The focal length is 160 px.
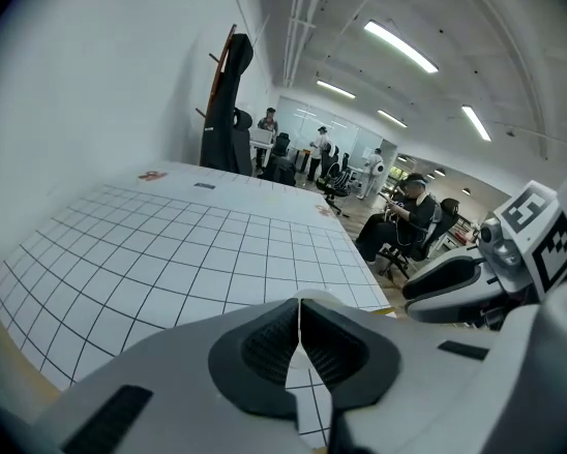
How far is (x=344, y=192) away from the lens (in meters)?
2.543

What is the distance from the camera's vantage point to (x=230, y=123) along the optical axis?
3.031 feet

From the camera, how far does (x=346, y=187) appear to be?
2.557 metres

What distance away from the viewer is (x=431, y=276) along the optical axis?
0.450ft

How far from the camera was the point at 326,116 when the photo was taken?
14.047ft

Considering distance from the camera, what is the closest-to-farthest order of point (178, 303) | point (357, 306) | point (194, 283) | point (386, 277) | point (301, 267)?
1. point (178, 303)
2. point (194, 283)
3. point (357, 306)
4. point (301, 267)
5. point (386, 277)

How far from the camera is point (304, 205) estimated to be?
2.366ft

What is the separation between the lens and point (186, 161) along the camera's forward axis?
1093mm

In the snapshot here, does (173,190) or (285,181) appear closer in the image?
(173,190)

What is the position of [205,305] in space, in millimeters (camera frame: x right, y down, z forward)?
(-135, 134, 240)

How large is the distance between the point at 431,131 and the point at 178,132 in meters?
6.301

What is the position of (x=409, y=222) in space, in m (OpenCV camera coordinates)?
(1.244, -0.034, 1.269)

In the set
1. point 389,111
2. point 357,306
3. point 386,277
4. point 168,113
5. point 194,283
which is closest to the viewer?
point 194,283

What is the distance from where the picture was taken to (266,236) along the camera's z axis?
446mm

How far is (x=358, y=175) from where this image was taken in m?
4.571

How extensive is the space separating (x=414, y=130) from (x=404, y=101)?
1.056 meters

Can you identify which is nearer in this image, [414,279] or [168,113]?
[414,279]

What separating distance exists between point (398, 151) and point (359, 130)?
1695 mm

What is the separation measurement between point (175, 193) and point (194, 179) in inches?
6.86

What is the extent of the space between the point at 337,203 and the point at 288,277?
333.7 cm

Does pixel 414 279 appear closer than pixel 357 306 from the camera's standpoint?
Yes

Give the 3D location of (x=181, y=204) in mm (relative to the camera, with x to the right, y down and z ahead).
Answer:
(-335, -72, 466)

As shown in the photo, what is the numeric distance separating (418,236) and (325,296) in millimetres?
1711
